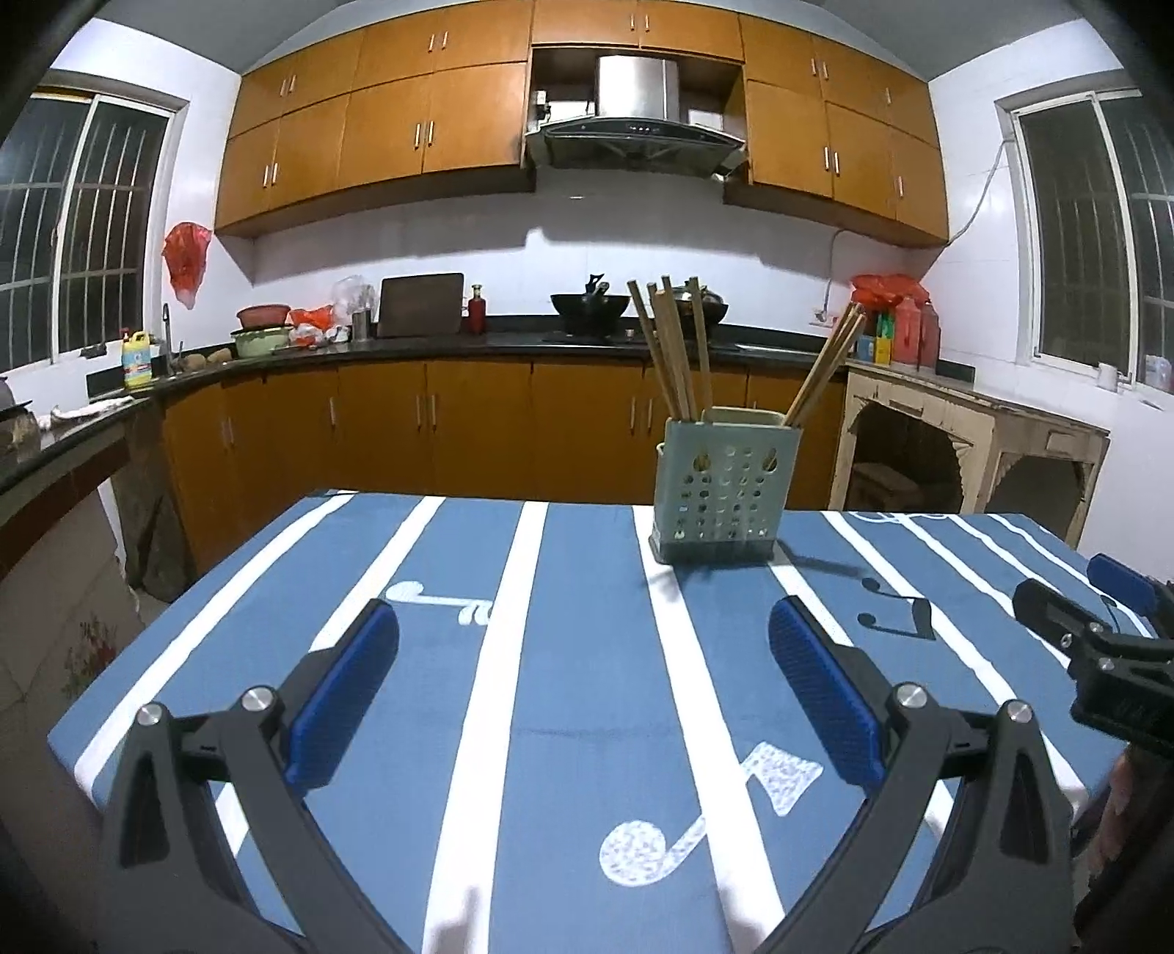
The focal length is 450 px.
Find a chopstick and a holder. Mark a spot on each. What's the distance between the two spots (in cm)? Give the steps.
Chopstick: pixel (642, 310), depth ≈ 33.5 cm
Holder: pixel (727, 465), depth ≈ 40.7 cm
Offset in the image plane ≈ 14.9 cm
Depth offset = 40.7 − 33.5 = 7.2 cm
Total distance = √(offset in the image plane² + depth offset²) = √(14.9² + 7.2²) = 16.5 cm
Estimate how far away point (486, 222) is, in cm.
185.9
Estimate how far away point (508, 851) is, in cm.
16.1
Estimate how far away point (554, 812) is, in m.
0.187
